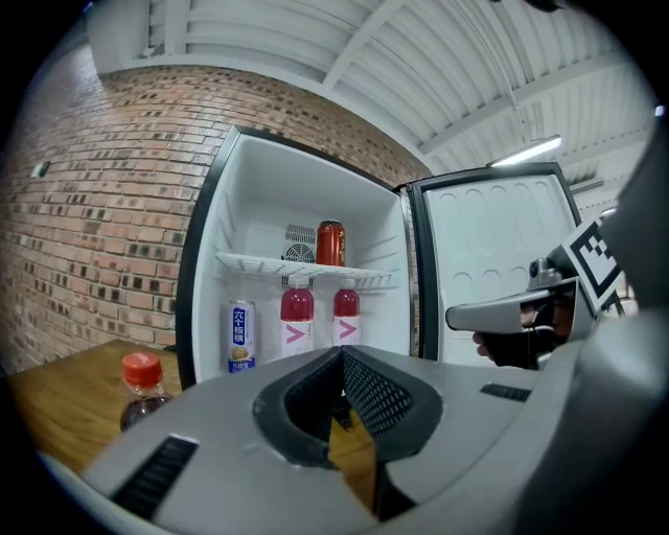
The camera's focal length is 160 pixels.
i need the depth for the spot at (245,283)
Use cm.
about 34.6 cm

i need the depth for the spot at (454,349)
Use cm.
about 23.7 cm

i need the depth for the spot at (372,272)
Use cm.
about 33.8 cm

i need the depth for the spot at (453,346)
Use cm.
about 23.9 cm

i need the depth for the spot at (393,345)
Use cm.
about 33.6 cm

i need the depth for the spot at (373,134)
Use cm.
about 110.2 cm

